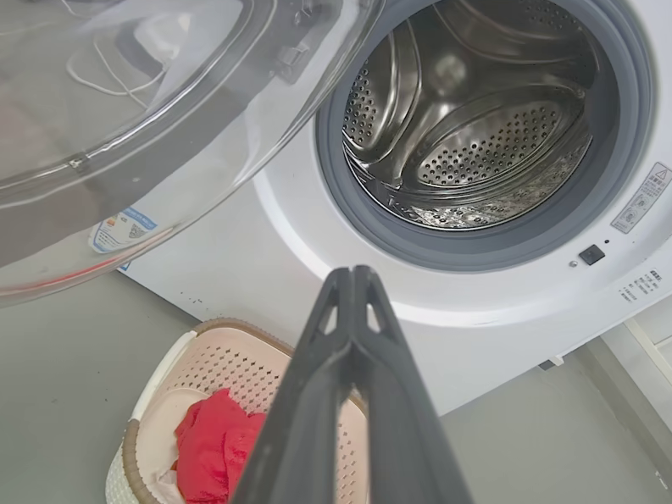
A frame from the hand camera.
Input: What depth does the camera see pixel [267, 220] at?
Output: approximately 51.8 cm
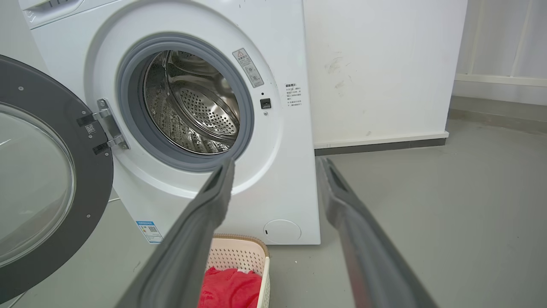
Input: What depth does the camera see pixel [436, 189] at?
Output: approximately 80.7 cm
